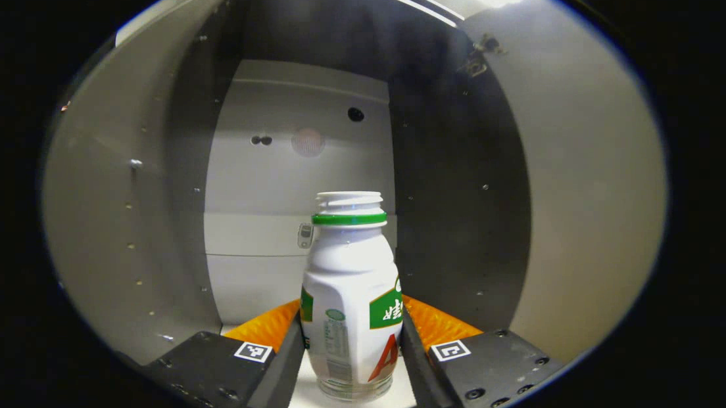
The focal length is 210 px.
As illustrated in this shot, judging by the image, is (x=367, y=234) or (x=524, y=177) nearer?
(x=367, y=234)

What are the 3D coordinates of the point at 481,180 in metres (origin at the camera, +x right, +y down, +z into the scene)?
(0.157, -0.034, 0.246)

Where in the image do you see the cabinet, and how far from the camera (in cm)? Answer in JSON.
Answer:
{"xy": [299, 175], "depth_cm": 34.9}

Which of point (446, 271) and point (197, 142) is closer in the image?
point (197, 142)

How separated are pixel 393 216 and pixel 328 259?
0.338 meters

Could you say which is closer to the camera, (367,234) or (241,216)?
(367,234)

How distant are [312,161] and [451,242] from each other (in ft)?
0.920

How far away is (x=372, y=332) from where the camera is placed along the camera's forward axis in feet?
0.288

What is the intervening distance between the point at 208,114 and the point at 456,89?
388 millimetres

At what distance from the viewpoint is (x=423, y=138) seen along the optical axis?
352 millimetres

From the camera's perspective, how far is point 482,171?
24.3cm

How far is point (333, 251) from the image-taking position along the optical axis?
96mm

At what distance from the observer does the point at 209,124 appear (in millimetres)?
243

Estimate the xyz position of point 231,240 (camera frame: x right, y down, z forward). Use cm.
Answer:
(-21.1, 6.8, 28.7)

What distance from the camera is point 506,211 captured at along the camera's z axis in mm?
210

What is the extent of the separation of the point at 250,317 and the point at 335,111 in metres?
0.485

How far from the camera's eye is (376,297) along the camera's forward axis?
91 mm

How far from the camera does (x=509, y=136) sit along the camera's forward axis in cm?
19.4

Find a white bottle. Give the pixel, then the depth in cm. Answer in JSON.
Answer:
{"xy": [348, 300], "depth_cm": 8.7}
